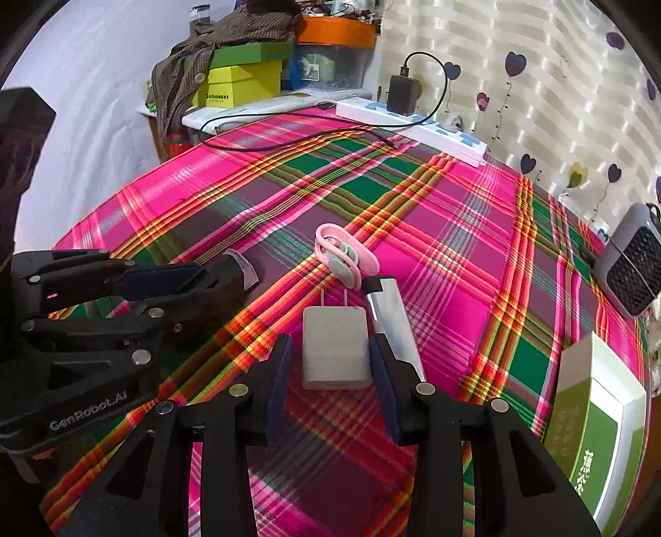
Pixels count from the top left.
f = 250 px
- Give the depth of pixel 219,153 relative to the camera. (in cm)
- 26.8 centimetres
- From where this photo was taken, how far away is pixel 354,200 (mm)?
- 215 millimetres
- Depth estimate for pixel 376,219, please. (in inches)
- 8.0 inches
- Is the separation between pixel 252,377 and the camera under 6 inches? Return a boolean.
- true
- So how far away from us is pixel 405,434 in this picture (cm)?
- 6.3 centimetres
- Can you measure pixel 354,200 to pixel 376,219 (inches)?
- 1.1 inches
